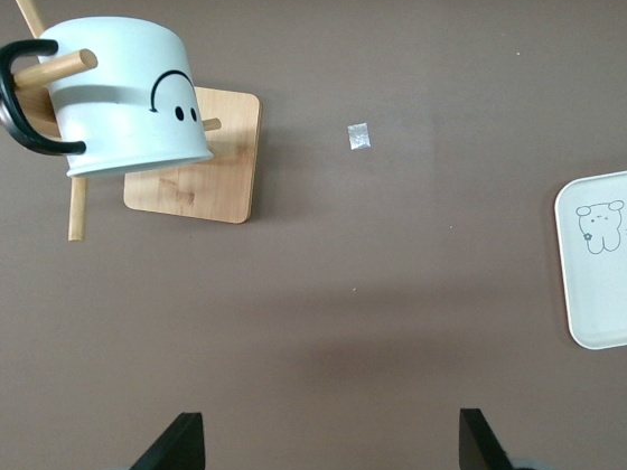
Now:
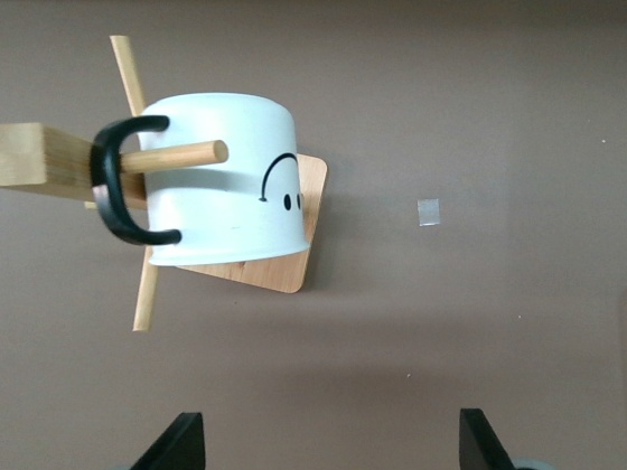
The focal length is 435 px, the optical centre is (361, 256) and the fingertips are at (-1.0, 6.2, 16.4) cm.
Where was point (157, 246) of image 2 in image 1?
[68, 157]
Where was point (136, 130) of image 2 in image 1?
[25, 52]
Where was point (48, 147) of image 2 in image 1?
out of view
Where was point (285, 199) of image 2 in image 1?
[177, 111]
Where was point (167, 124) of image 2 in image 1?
[56, 48]
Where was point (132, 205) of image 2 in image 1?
[42, 125]
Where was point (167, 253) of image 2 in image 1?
[77, 163]
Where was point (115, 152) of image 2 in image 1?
[7, 71]
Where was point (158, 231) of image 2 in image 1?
[65, 142]
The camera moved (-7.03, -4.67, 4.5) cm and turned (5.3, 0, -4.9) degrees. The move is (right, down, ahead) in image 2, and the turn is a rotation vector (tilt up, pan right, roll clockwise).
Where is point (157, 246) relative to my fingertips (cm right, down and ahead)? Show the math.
Same point in image 1: (68, 157)
Lens distortion: small
Without the rotation = (68, 157) rotated by (-5.3, 0, 4.9) degrees = (81, 175)
Disparity in x = 81 - 157 = -76 px
Pixels from centre = 81 - 361 = -280 px
Depth = (focal length * move right - pixels from centre * move ahead) / disparity = (435 * (-7.03) - (-280) * 4.5) / (-76) = (-3058.05 - (-1260)) / (-76) = -1798.05 / (-76) = 23.7 cm
Right of the camera = (x - centre x) * depth / focal length = (157 - 361) * 23.7 / 435 = -11.1 cm
Down from the camera = (y - centre y) * depth / focal length = (246 - 256) * 23.7 / 435 = -0.5 cm
Offset = (right, down, depth) - fingertips = (-11.1, -0.5, 23.7) - (-1.0, 6.2, 16.4) = (-10.1, -6.7, 7.3) cm
Would closing now pinch that exact spot? no
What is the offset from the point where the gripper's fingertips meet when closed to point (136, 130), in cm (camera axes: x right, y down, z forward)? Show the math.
Same point in image 1: (25, 52)
Lens distortion: small
Without the rotation = (25, 52) rotated by (-5.3, 0, 4.9) degrees = (55, 73)
Disparity in x = 55 - 136 = -81 px
Pixels from centre = 55 - 361 = -306 px
Depth = (focal length * move right - pixels from centre * move ahead) / disparity = (435 * (-7.03) - (-306) * 4.5) / (-81) = (-3058.05 - (-1377)) / (-81) = -1681.05 / (-81) = 20.8 cm
Right of the camera = (x - centre x) * depth / focal length = (136 - 361) * 20.8 / 435 = -10.8 cm
Down from the camera = (y - centre y) * depth / focal length = (130 - 256) * 20.8 / 435 = -6.0 cm
Offset = (right, down, depth) - fingertips = (-10.8, -6.0, 20.8) - (-1.0, 6.2, 16.4) = (-9.8, -12.2, 4.4) cm
Would closing now pinch that exact spot? no
